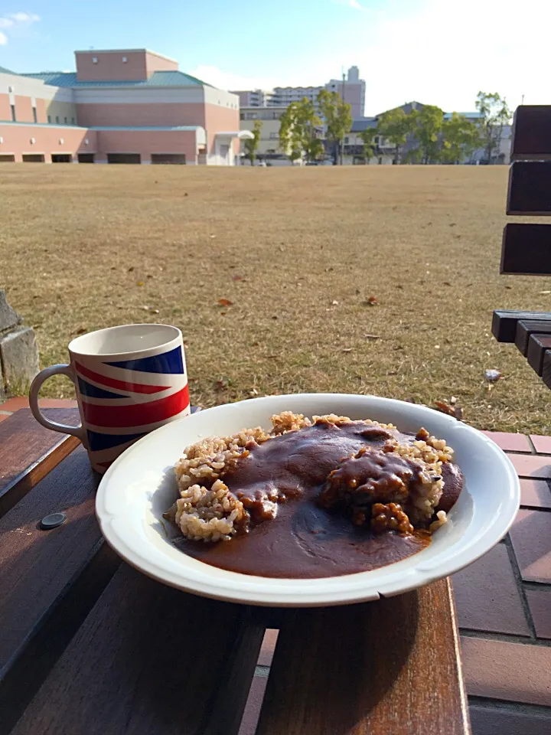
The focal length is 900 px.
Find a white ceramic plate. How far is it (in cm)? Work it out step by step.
Pixel: (157, 491)
Opposite edges: (96, 510), (518, 498)
Size in pixels = √((518 - 96)² + (510 - 498)²) = 422 px
Actual size ≈ 24.0 cm
Distance = focal length · actual size / size in pixels = 900 · 24.0 / 422 = 51.2 cm
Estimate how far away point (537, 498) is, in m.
0.749
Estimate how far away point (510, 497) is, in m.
0.510
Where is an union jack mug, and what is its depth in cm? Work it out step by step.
Pixel: (121, 387)
Opposite edges: (63, 432), (180, 339)
Size in pixels = √((180 - 63)² + (432 - 339)²) = 149 px
Actual size ≈ 10.0 cm
Distance = focal length · actual size / size in pixels = 900 · 10.0 / 149 = 60.4 cm
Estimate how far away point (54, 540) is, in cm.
54.4
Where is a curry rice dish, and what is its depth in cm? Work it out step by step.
Pixel: (313, 496)
Opposite edges: (166, 514), (462, 485)
Size in pixels = √((462 - 166)² + (514 - 485)²) = 297 px
Actual size ≈ 16.8 cm
Distance = focal length · actual size / size in pixels = 900 · 16.8 / 297 = 50.9 cm
